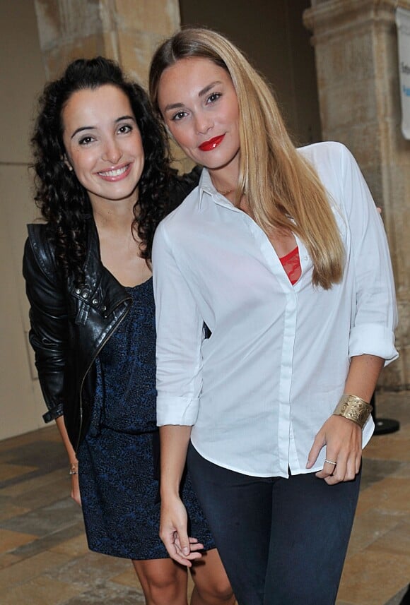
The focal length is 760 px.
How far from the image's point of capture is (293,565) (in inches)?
72.4

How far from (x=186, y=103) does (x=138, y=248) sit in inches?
29.1

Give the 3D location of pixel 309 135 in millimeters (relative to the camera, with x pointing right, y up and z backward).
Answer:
(1566, 2506, -11453)

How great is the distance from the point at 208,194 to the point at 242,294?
32 centimetres

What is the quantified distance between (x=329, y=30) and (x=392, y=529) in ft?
16.6

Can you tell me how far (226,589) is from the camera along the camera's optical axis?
265 centimetres

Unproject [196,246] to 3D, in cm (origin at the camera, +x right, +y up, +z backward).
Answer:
(-2, 14, -195)

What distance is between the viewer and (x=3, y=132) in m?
7.79

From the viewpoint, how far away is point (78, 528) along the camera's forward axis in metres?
4.77

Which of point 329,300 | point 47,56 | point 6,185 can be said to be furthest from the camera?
point 6,185

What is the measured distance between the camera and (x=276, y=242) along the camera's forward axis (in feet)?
6.23

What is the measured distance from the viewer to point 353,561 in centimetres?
378

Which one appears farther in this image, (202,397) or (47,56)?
(47,56)

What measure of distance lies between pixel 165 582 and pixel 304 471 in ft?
3.19

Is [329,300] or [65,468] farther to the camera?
[65,468]

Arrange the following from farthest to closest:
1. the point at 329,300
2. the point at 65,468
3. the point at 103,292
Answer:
the point at 65,468, the point at 103,292, the point at 329,300

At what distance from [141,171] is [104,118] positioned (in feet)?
0.66

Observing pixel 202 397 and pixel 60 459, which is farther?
pixel 60 459

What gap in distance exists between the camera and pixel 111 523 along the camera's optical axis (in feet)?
8.68

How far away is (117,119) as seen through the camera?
7.88 ft

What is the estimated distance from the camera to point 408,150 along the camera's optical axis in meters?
7.54

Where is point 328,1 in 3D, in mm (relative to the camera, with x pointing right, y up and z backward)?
(1178, 2882, -7281)

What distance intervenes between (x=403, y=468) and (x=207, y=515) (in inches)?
136
